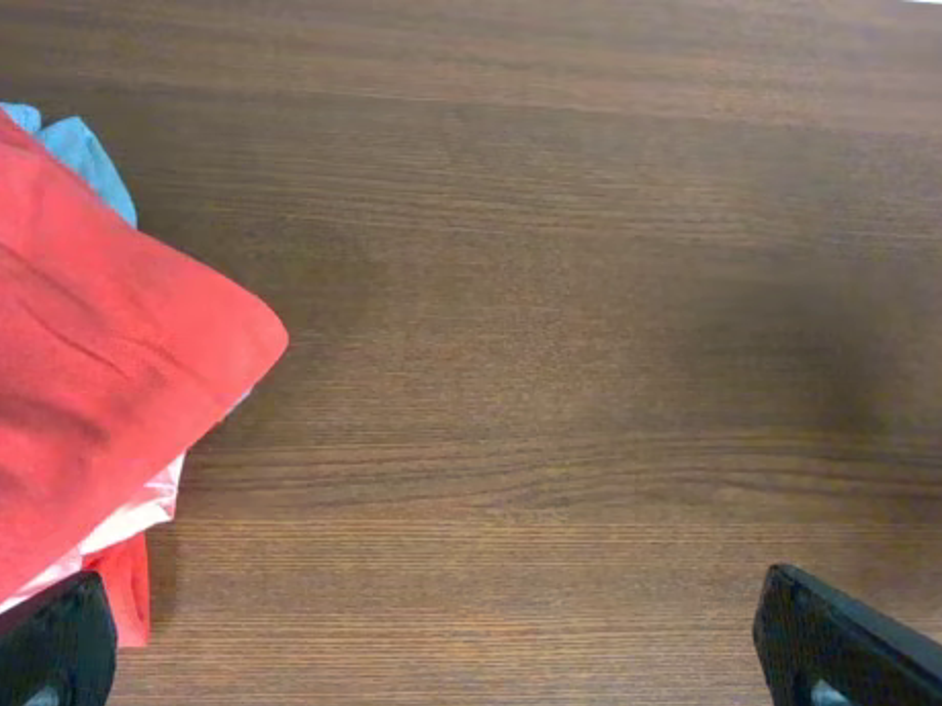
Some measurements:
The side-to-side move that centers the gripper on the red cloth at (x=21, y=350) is 15 cm to the left.
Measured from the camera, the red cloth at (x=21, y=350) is 23 cm away.
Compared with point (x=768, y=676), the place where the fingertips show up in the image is higher.
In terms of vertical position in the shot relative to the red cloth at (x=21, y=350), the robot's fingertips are further down.
